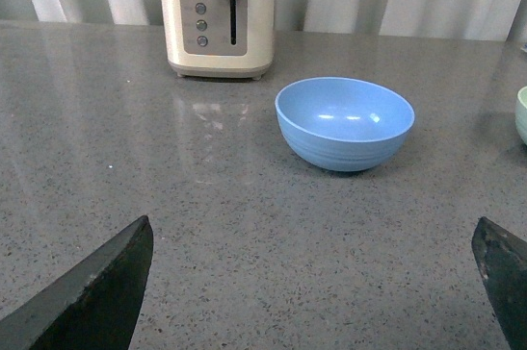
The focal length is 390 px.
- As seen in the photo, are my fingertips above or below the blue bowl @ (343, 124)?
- Below.
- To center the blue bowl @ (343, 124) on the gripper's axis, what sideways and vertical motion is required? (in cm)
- 7.1 centimeters right, 12.4 centimeters down.
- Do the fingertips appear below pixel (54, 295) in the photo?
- No.
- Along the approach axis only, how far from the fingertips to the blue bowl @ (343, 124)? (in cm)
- Roughly 31.5 centimeters.
